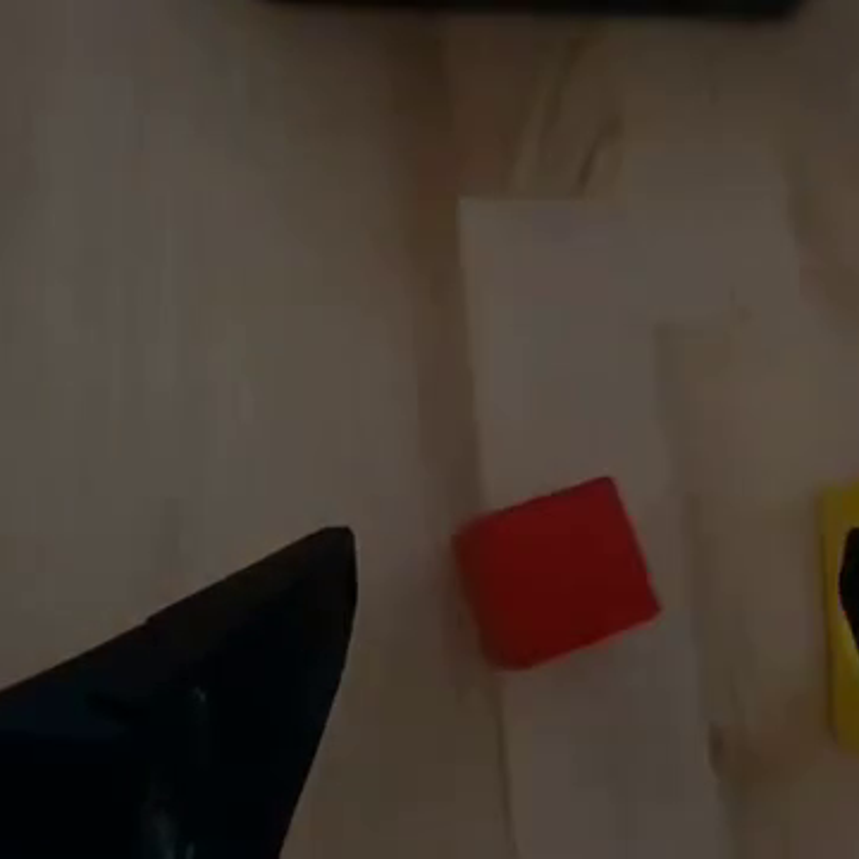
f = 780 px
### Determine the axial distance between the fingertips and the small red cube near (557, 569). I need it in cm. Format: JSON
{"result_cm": 3.5}

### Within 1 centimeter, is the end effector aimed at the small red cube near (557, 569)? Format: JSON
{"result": false}

